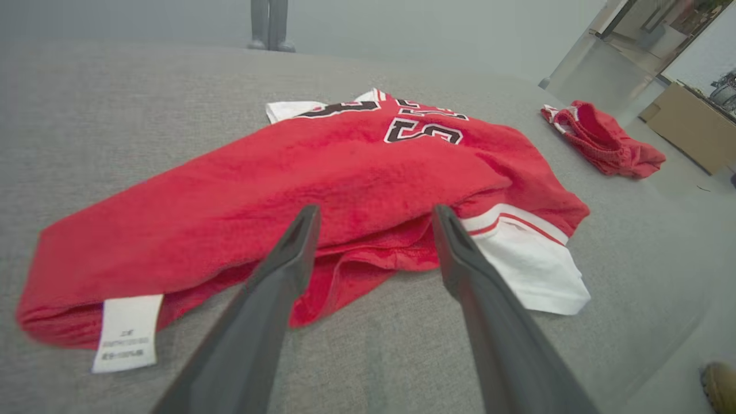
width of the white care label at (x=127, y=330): 24 mm.
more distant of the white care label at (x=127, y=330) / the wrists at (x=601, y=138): The wrists.
